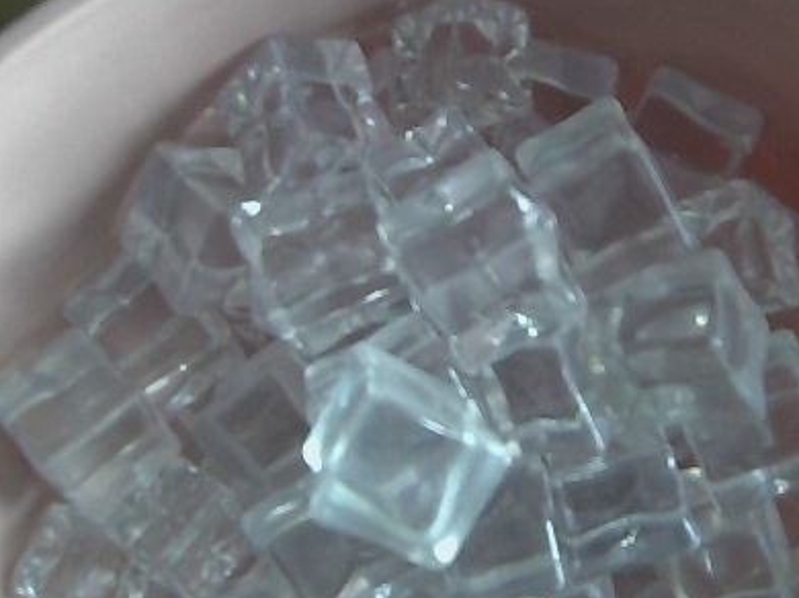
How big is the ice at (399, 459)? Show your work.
Actual span ≈ 2.7 cm
Endpoints: (317, 421), (488, 500)
Span in pixels = sqrt((488 - 317)^2 + (500 - 421)^2) = 188 px
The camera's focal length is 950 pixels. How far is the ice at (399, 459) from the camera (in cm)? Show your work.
Depth = focal length * actual span / span in pixels = 950 * 2.7 / 188 = 13.6 cm
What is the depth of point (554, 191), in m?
0.152
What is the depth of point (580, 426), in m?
0.155
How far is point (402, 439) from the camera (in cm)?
13.0
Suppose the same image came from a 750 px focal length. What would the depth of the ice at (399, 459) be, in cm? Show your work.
Depth = focal length * actual span / span in pixels = 750 * 2.7 / 188 = 10.8 cm
